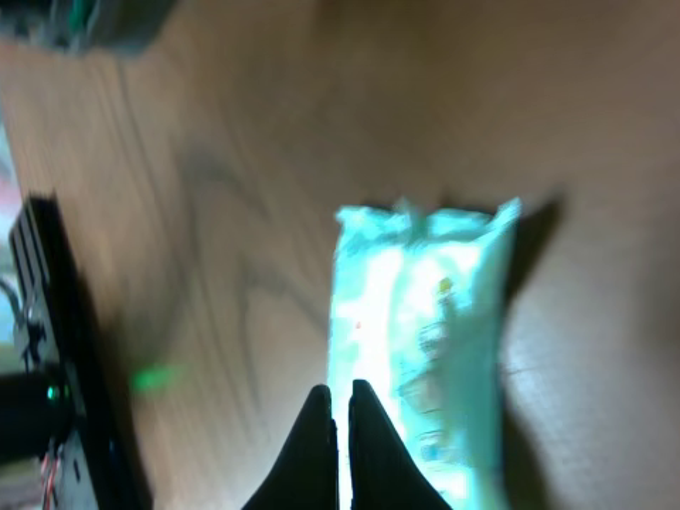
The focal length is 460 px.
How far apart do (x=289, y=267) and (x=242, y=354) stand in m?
0.058

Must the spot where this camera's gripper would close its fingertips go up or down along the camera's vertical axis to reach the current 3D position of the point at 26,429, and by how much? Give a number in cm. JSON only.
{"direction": "down", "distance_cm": 8.0}

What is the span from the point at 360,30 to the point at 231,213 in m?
0.121

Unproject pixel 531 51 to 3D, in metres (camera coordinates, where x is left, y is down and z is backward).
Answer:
(-0.071, -0.076, -0.171)

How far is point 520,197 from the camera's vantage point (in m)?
0.169

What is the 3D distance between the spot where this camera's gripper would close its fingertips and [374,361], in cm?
7.7

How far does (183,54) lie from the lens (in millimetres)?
312

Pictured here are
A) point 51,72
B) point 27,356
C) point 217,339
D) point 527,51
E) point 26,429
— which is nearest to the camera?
point 527,51

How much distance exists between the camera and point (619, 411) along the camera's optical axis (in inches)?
5.75

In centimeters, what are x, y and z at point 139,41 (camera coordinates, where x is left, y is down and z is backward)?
(15.0, -16.0, -33.9)

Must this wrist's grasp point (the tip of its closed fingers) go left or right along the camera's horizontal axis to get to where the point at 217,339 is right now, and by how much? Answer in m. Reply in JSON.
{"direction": "left", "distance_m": 0.069}

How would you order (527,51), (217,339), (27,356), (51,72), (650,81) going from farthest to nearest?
(51,72) → (27,356) → (217,339) → (527,51) → (650,81)

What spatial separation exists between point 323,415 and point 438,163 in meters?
0.137

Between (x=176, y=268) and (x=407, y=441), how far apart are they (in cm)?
19.6

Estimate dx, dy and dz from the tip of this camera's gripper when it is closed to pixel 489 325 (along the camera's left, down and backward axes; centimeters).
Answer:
(-5.5, -1.0, -6.9)

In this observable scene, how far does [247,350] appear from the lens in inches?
9.86

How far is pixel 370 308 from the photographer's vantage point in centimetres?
17.6

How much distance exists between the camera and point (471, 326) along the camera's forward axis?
15.9 cm

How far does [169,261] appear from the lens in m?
0.302

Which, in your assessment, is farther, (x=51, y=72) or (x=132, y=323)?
(x=51, y=72)

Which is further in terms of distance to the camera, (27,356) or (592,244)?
(27,356)

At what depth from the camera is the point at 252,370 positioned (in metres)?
0.246

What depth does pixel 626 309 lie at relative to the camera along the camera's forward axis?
0.482ft

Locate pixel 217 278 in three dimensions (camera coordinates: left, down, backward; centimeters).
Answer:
(7.2, 1.4, -27.0)

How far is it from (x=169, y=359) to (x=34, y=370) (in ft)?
0.424

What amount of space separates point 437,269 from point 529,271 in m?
0.034

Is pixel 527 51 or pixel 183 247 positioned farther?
pixel 183 247
